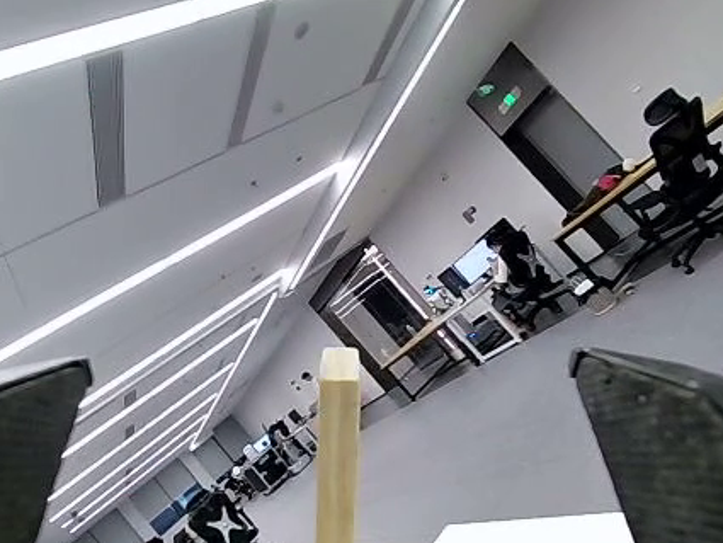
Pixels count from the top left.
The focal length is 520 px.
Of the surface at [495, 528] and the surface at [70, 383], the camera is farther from the surface at [495, 528].
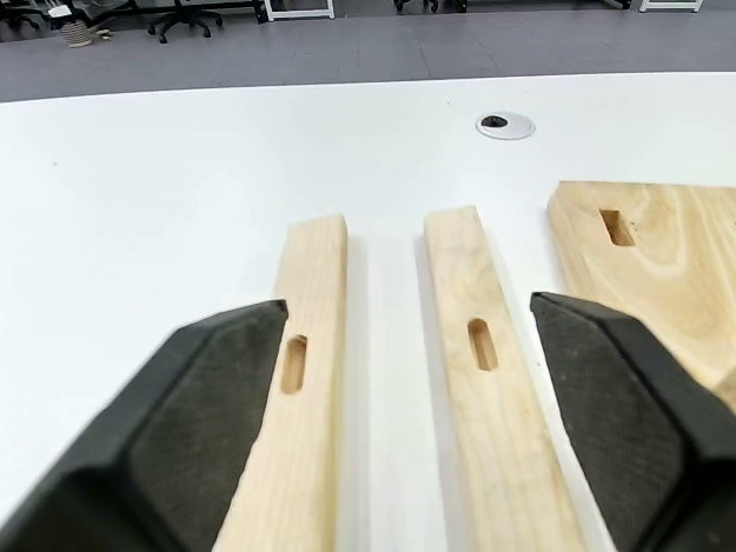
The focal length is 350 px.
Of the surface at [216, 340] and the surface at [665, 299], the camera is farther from the surface at [665, 299].
